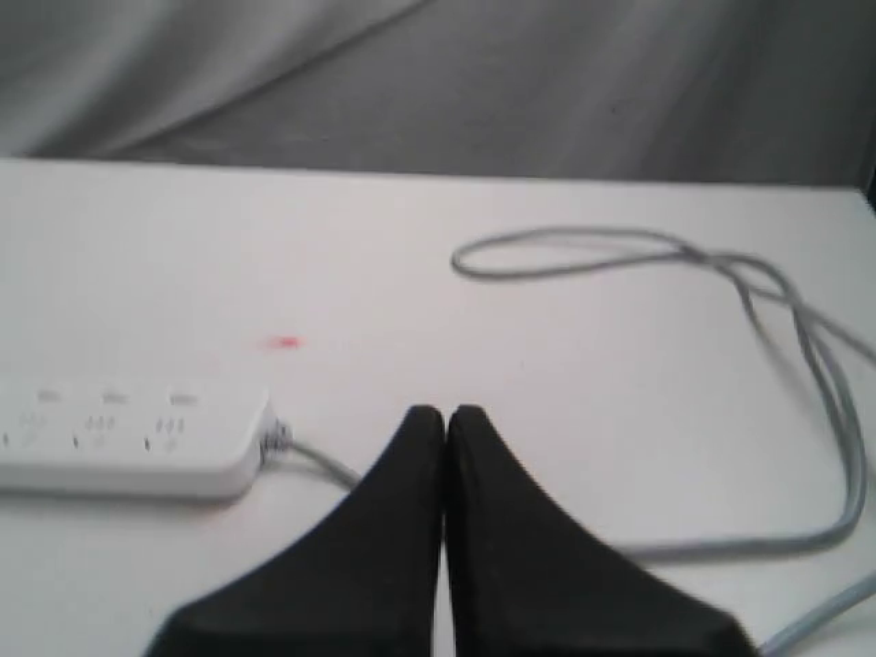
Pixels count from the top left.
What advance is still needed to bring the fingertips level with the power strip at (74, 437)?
23.1 centimetres.
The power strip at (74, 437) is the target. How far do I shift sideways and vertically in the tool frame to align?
Left 20.1 centimetres; down 13.0 centimetres.
